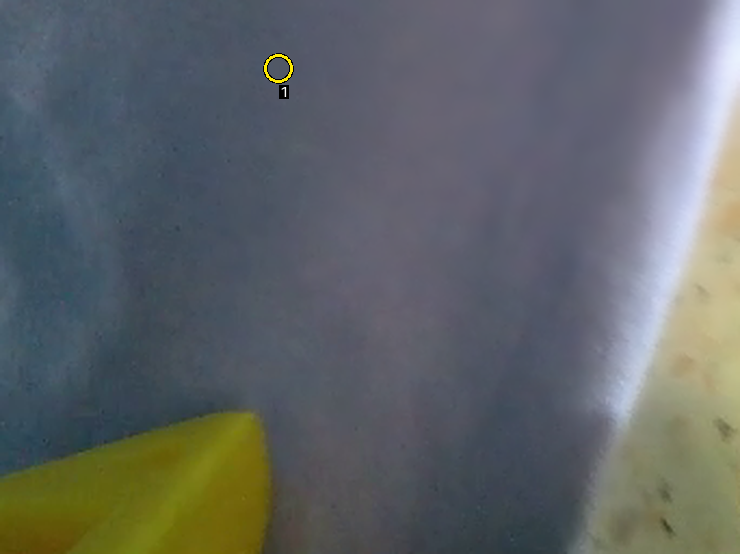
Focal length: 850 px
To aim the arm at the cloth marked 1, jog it 3 centimetres left and 3 centimetres up.
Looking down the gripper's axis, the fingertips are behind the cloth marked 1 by 3 centimetres.
